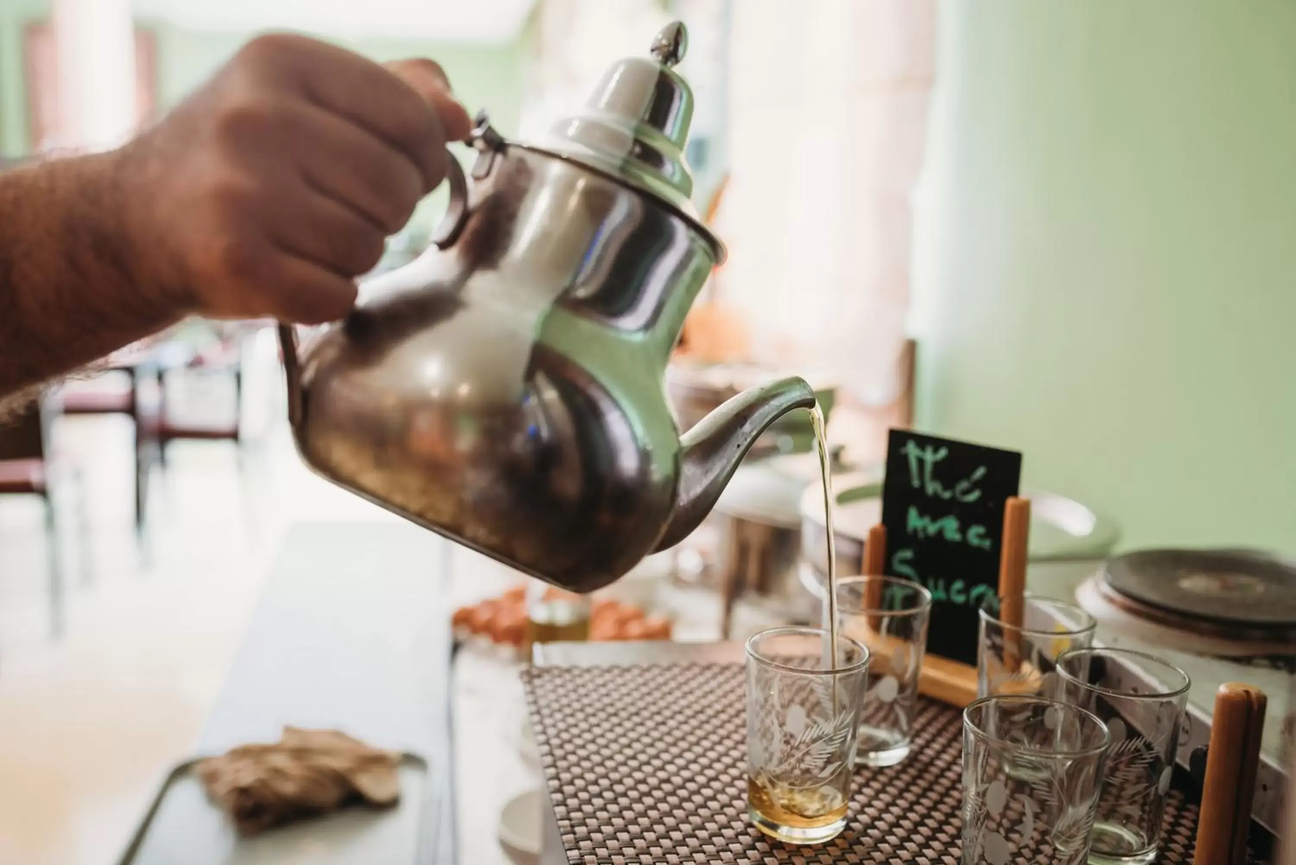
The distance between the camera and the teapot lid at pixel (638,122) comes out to 0.591 m.
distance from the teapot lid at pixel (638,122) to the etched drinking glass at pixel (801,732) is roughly 0.280 m
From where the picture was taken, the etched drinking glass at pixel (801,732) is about 0.683 m away.
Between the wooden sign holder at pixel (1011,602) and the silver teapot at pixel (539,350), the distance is 0.336 m.
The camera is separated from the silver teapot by 0.559 m.
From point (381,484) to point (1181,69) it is 0.701 m.
